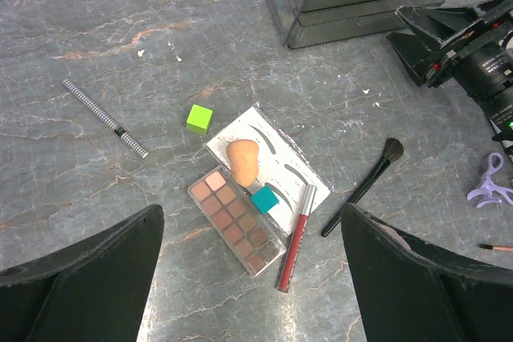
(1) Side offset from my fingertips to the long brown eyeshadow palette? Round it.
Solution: 0.03 meters left
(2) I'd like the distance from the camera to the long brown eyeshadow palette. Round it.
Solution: around 0.37 meters
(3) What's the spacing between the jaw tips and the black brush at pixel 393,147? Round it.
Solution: around 0.34 meters
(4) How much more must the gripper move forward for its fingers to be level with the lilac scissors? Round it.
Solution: around 0.17 meters
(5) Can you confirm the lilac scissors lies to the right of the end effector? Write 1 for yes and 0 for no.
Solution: 1
